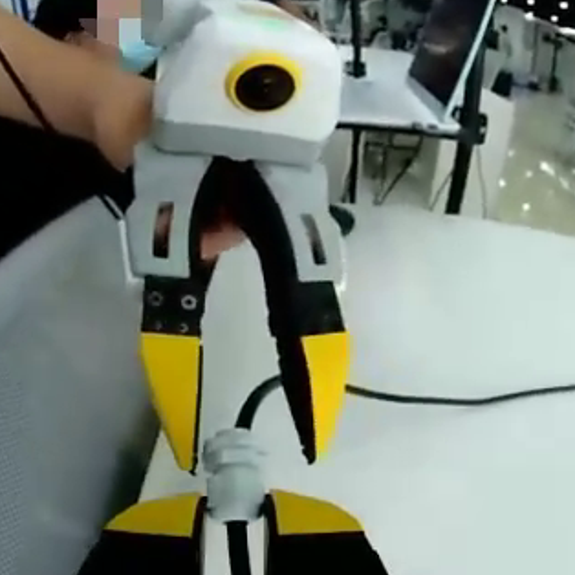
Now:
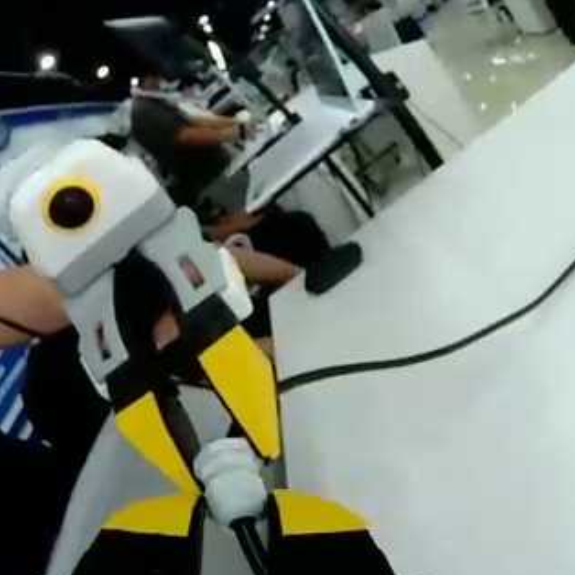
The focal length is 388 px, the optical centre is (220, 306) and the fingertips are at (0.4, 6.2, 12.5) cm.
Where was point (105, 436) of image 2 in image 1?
[25, 255]
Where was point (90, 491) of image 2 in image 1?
out of view
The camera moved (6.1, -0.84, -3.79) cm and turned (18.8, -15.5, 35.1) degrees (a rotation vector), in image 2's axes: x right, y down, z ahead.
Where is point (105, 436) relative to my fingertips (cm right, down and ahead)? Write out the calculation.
In image 1: (25, 255)
Lens distortion: too large to triangulate
Depth by eye ≈ 33.8 cm
Right of the camera ≈ -10.7 cm
Down from the camera ≈ 12.2 cm
From the fingertips = (right, down, depth) - fingertips = (-10.7, 12.2, 33.8) - (0.4, 6.2, 12.5) = (-11.1, 6.0, 21.3) cm
Between the fingers? no
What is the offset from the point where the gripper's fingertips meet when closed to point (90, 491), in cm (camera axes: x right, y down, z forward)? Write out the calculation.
In image 1: out of view, so can't triangulate
Depth by eye ≈ 29.3 cm
Right of the camera ≈ -11.1 cm
Down from the camera ≈ 15.9 cm
From the fingertips = (right, down, depth) - fingertips = (-11.1, 15.9, 29.3) - (0.4, 6.2, 12.5) = (-11.5, 9.7, 16.8) cm
Between the fingers? no
